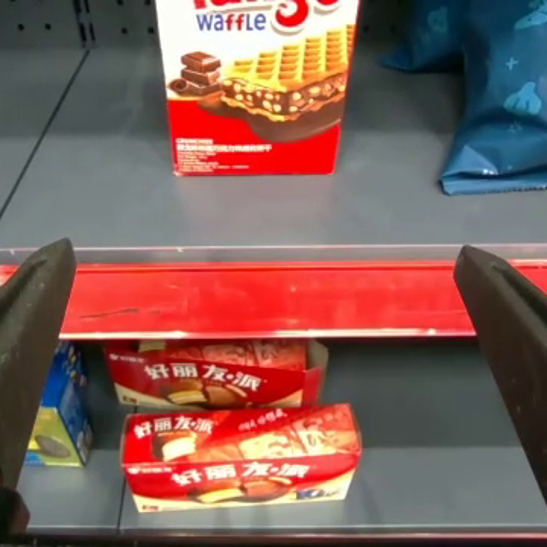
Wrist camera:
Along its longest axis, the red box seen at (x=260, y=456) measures 24 cm.
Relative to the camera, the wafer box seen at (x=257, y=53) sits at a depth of 27 cm.
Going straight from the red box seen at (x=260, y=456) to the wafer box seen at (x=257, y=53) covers 38 cm.
